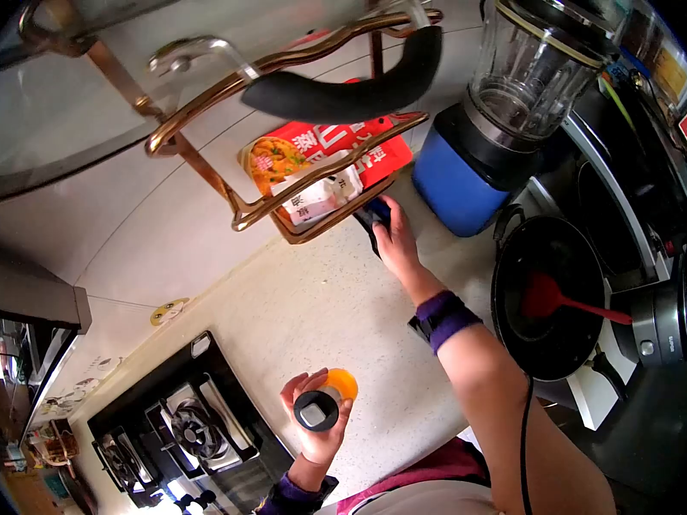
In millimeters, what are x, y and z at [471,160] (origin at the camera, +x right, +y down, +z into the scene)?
(190, -144, 341)

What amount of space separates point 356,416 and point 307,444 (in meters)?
0.169

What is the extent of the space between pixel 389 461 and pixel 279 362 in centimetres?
31.6

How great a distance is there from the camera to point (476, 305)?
0.464 meters

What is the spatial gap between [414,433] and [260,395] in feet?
1.075

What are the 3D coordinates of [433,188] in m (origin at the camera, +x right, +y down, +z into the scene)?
(0.165, -0.125, 0.454)

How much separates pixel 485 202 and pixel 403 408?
16.00 inches

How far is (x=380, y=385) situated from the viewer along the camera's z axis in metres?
0.463

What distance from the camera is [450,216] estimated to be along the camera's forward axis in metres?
0.475

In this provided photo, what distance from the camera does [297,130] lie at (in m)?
0.273

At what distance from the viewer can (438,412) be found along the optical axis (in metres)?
0.445

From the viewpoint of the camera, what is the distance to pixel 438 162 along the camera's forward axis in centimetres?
39.5

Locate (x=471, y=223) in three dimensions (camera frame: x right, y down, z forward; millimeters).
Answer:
(235, -64, 442)

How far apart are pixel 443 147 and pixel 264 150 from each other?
267mm

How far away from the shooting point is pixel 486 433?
235mm

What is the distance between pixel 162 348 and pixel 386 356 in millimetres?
519

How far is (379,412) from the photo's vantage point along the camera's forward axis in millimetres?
450

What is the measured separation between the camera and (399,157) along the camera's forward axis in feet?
1.014
